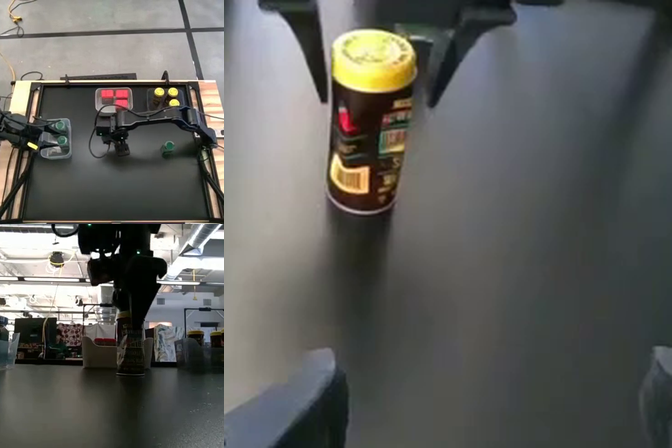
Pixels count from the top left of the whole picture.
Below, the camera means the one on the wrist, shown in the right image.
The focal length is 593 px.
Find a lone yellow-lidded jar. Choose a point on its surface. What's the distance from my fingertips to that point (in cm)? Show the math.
Where the fingertips would meet: at (493, 385), depth ≈ 11.0 cm
Lone yellow-lidded jar: at (370, 122), depth ≈ 34.4 cm
Ahead = object depth - fingertip depth = 34.4 - 11.0 = 23.4 cm
Right of the fingertips ≈ -5.0 cm
Down from the fingertips ≈ -11.2 cm
Straight-line distance = √(ahead² + right² + down²) = √(23.4² + (-5.0)² + (-11.2)²) = 26.4 cm
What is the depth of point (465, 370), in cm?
33.7
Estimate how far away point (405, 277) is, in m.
0.37
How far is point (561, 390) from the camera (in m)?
0.34
